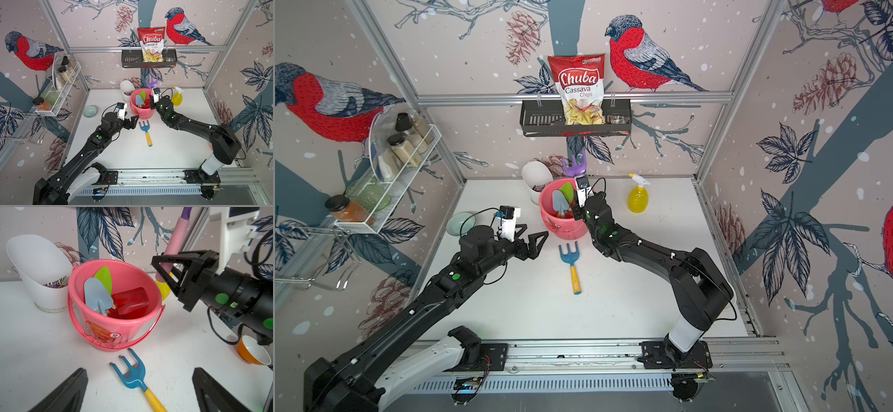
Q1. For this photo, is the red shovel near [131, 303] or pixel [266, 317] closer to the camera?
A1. Pixel [266, 317]

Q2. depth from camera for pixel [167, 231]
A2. About 65.5 cm

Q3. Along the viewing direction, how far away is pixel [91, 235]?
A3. About 48.1 cm

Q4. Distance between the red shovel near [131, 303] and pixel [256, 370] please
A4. About 58.3 cm

